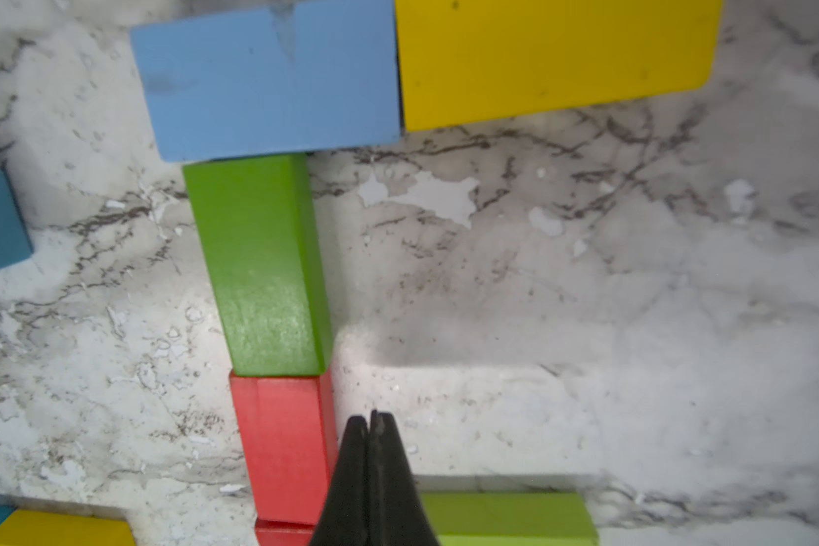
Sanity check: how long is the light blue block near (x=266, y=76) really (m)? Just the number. 0.060
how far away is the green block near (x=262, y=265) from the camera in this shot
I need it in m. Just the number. 0.090
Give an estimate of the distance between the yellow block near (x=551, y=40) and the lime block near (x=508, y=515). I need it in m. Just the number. 0.138
